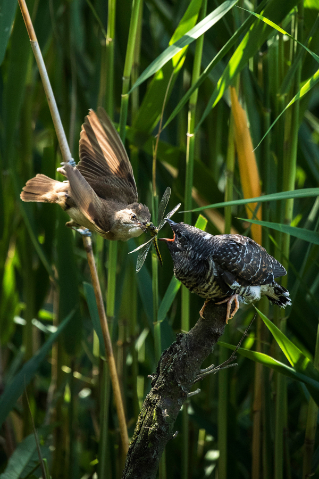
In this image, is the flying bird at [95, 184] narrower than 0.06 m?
No.
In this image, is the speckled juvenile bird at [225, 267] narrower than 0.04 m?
No.
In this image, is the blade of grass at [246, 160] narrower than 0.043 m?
Yes.
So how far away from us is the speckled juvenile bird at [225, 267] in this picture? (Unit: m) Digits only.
0.622
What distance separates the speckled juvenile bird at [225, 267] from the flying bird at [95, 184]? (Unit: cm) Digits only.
22.5
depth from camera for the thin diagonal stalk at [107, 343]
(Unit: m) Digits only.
0.719
